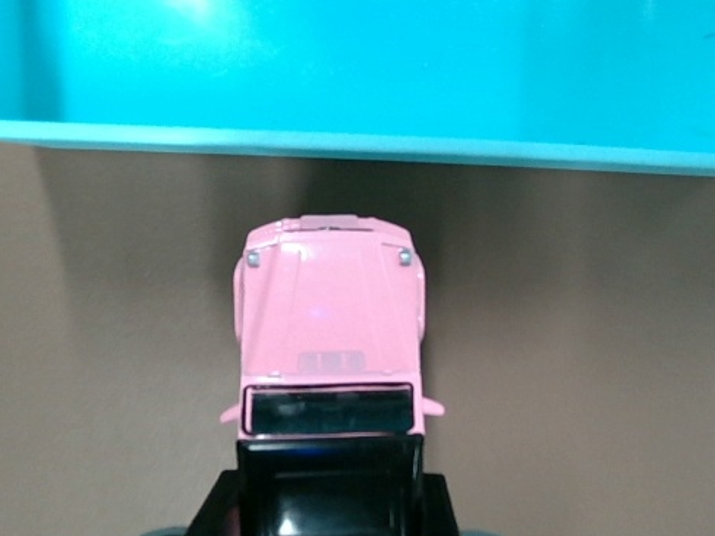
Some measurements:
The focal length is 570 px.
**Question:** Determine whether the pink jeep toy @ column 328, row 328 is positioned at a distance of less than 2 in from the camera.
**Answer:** No.

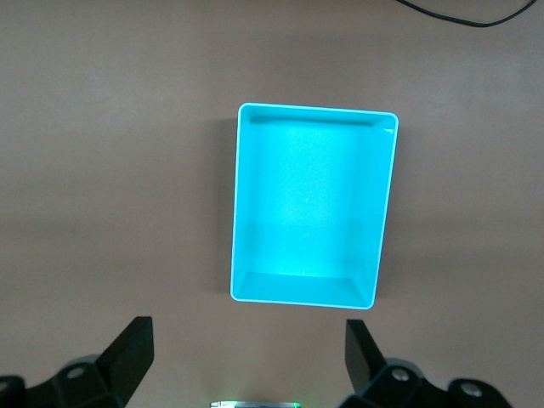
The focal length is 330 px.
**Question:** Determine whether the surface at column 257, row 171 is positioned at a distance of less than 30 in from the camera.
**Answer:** Yes.

